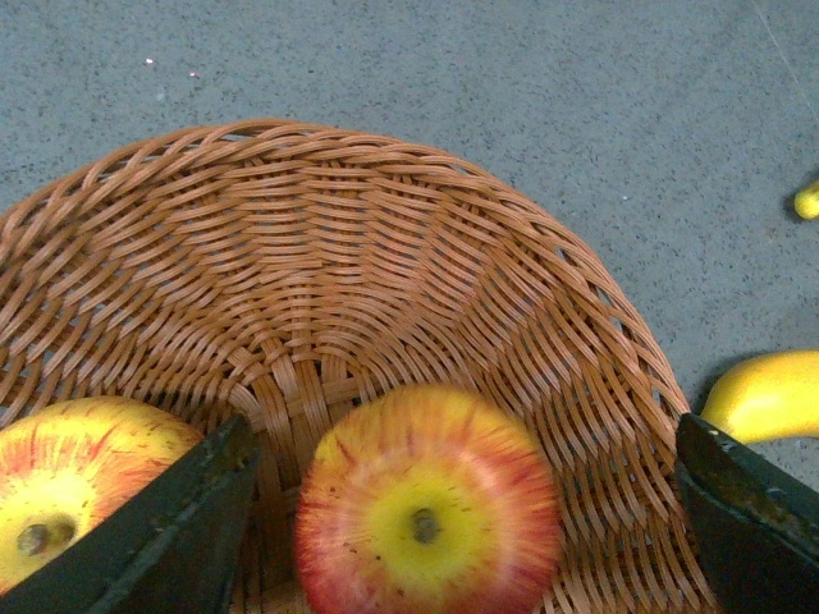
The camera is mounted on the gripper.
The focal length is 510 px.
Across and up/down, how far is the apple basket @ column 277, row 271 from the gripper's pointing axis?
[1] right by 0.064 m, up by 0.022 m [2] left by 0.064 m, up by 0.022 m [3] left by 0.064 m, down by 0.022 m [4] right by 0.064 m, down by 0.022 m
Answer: 3
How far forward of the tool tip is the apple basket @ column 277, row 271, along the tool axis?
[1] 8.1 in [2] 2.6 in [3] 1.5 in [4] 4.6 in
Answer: 4
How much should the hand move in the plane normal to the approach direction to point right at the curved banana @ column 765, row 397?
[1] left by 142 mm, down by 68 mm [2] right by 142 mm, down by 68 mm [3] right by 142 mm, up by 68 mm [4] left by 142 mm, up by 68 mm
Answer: 2
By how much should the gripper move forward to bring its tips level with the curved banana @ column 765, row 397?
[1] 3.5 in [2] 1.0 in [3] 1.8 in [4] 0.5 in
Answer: 1
